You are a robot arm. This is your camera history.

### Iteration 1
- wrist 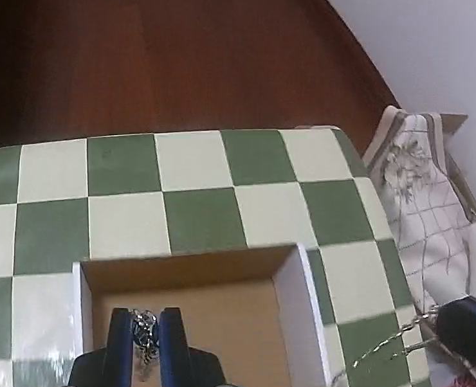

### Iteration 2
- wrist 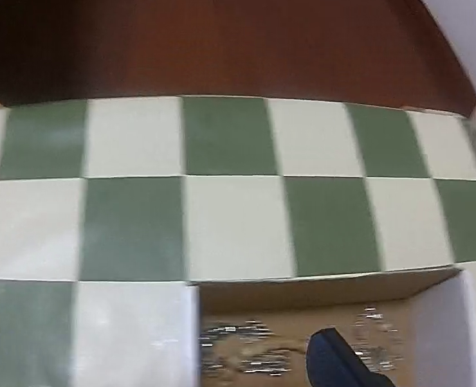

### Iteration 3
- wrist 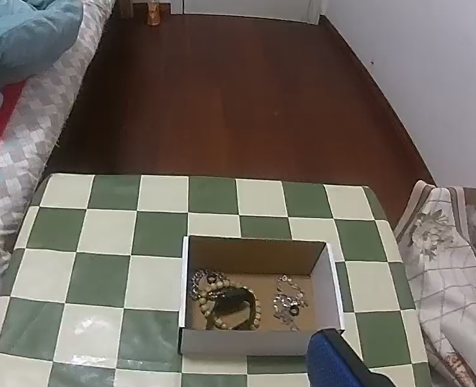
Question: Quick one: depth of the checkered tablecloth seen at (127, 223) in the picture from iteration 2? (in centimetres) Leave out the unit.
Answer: 27.1

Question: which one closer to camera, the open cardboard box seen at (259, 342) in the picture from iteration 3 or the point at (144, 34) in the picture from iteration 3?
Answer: open cardboard box seen at (259, 342) in the picture from iteration 3

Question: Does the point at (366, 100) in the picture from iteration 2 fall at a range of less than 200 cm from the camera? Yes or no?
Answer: yes

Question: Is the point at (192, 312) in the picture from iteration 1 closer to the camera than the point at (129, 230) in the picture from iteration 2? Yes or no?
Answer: no

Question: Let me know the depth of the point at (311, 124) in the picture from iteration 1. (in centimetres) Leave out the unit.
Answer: 114.9

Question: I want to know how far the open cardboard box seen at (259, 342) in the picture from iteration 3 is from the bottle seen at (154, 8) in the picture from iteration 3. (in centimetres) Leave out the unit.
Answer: 214.5

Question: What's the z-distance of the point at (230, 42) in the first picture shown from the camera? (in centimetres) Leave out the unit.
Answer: 128.5

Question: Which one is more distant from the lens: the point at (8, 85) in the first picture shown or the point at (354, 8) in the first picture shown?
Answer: point at (354, 8) in the first picture shown

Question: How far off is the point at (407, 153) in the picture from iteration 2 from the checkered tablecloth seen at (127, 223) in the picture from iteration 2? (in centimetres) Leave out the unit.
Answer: 25.8

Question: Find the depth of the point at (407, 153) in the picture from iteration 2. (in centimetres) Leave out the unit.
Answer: 34.6

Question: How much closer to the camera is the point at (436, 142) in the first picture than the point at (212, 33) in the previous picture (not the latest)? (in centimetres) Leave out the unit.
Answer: 20.6

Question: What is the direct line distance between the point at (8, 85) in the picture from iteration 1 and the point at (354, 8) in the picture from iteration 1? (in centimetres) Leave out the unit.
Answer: 121.0

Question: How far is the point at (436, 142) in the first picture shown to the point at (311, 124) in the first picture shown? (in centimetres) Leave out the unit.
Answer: 42.2

